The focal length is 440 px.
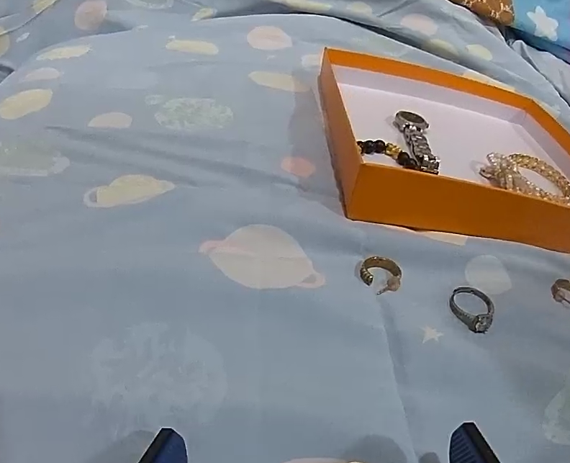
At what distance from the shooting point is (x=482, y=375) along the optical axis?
0.15 m

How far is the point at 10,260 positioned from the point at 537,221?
0.843 ft

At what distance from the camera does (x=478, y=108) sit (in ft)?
1.23

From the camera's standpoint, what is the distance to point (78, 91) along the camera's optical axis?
303mm

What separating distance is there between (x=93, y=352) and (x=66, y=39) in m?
0.51

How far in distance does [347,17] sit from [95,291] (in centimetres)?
45.1

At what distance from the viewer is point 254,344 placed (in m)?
0.15

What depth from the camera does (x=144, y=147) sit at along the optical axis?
0.805ft

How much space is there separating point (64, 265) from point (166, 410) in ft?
0.27

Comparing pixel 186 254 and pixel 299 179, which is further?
pixel 299 179

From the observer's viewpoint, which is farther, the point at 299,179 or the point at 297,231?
the point at 299,179

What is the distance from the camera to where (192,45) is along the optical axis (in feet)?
1.32

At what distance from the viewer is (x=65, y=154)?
234 mm

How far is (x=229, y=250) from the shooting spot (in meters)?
0.18

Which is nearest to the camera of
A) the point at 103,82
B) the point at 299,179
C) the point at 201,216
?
the point at 201,216

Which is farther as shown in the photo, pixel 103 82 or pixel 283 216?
pixel 103 82

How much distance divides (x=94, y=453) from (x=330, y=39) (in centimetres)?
44.9

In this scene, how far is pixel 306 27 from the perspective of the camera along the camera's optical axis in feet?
1.50

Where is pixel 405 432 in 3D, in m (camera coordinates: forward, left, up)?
(0.128, -0.039, -0.064)

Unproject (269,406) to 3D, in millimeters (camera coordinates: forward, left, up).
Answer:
(131, 5, -54)

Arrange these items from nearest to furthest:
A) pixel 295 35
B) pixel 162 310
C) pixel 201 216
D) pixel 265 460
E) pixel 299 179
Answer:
pixel 265 460
pixel 162 310
pixel 201 216
pixel 299 179
pixel 295 35

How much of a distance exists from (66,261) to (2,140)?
140mm

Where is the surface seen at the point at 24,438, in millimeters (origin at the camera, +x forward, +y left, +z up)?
(109, 82, -59)
